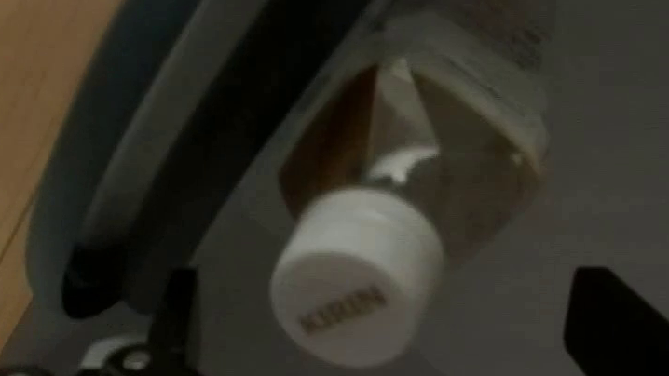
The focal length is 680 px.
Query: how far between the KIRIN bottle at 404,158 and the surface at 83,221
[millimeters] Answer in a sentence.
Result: The estimated distance from the surface at 83,221 to the KIRIN bottle at 404,158 is 67 millimeters.
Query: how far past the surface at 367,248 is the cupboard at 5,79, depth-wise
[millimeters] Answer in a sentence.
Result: Taking the surface at 367,248 as the reference, the cupboard at 5,79 is farther away by 72 millimeters.
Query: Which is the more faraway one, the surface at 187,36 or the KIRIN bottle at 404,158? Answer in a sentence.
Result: Of the surface at 187,36 and the KIRIN bottle at 404,158, the camera is farther from the KIRIN bottle at 404,158.
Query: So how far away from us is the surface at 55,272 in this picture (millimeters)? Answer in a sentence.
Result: The camera's distance to the surface at 55,272 comes out to 138 millimeters.
